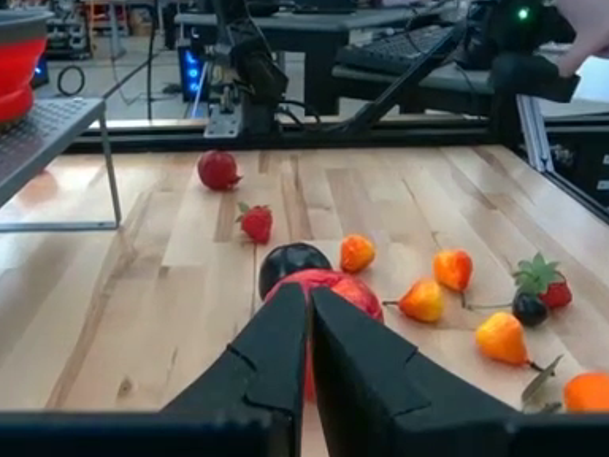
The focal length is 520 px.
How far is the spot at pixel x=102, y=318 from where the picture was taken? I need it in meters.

0.43 m

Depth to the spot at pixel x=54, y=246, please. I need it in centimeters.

53 cm

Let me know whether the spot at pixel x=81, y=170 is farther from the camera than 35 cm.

yes

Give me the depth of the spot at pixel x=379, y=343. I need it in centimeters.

8 cm

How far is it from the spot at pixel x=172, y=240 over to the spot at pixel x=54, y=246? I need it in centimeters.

13 cm

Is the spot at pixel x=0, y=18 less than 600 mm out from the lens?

yes

